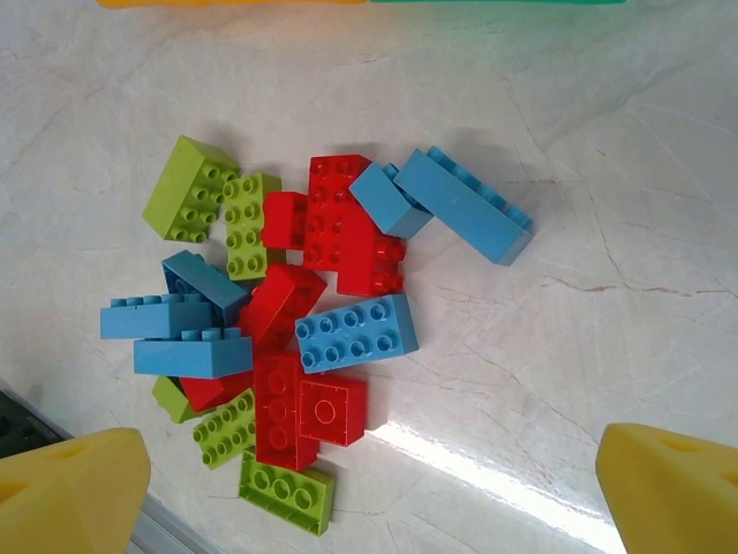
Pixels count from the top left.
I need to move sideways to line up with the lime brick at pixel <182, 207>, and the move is 12.0 cm to the left.
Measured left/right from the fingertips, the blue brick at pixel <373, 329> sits 0.3 cm to the right.
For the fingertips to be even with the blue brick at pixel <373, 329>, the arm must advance 13.2 cm.
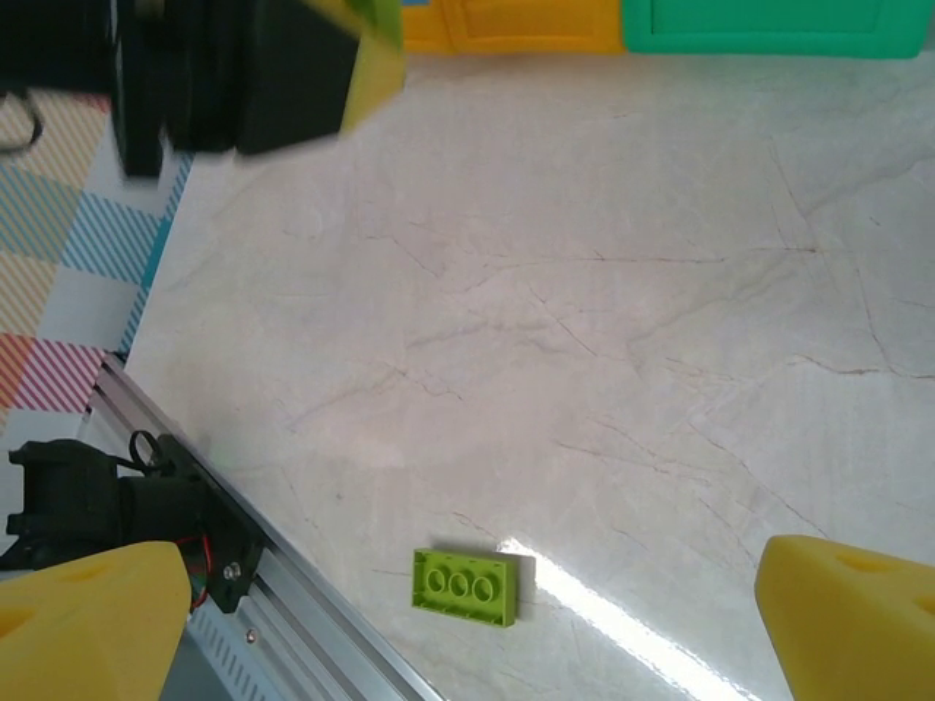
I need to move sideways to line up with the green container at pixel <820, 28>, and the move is 13.7 cm to the right.
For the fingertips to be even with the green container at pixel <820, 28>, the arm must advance 18.6 cm.
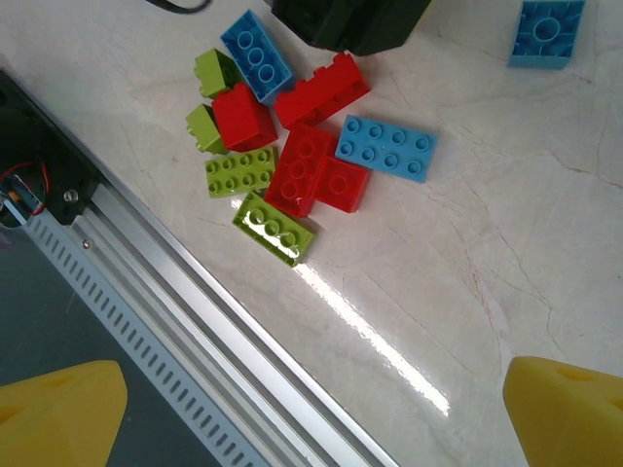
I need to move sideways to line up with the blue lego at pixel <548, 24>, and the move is 13.8 cm to the right.
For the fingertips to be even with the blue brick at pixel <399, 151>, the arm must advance 18.6 cm.
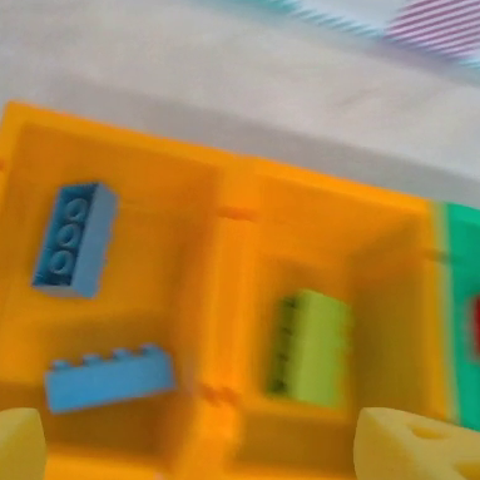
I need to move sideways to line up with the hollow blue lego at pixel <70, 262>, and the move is 6.7 cm to the left.
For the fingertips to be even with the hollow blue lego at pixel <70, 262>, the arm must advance 16.4 cm.
